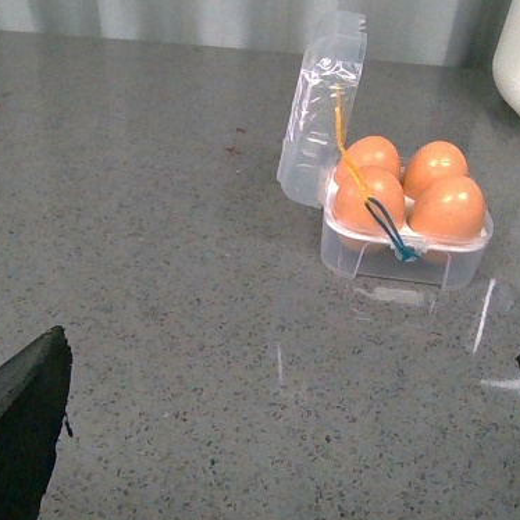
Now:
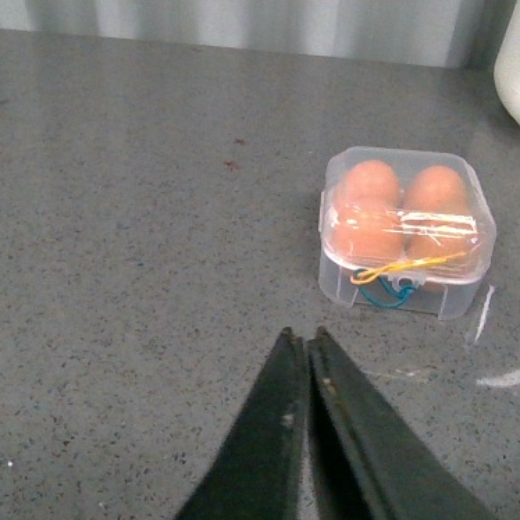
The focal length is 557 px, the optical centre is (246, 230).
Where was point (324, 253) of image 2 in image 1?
[326, 226]
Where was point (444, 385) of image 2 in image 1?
[449, 350]
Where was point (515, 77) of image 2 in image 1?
[513, 66]
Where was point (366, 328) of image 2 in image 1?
[369, 298]
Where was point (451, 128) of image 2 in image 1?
[451, 119]
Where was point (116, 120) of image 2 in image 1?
[117, 111]
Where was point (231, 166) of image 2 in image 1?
[232, 152]
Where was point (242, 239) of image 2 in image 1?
[243, 217]
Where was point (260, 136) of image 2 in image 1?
[261, 126]
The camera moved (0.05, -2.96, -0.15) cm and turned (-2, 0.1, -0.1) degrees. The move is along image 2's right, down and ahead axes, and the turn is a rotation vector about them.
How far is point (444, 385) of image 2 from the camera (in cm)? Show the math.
Match in image 1: (449, 350)
Lens distortion: small
Without the rotation = (449, 350) rotated by (2, -0.1, 0.1) degrees = (446, 330)
Parallax in y = 330 − 385 = -55 px
Pixels from centre = 330 − 230 = 100 px
Depth = (focal length × move down − pixels from centre × move ahead) ÷ parallax = (557 × (-2.96) − 100 × (-0.15)) ÷ (-55) = (-1648.72 − (-15)) ÷ (-55) = -1633.72 ÷ (-55) = 29.7 cm
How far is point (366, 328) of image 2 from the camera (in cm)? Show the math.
Match in image 1: (369, 298)
Lens distortion: small
Without the rotation = (369, 298) rotated by (2, -0.1, 0.1) degrees = (367, 279)
Parallax in y = 279 − 328 = -49 px
Pixels from centre = 279 − 230 = 49 px
Depth = (focal length × move down − pixels from centre × move ahead) ÷ parallax = (557 × (-2.96) − 49 × (-0.15)) ÷ (-49) = (-1648.72 − (-7.35)) ÷ (-49) = -1641.37 ÷ (-49) = 33.5 cm
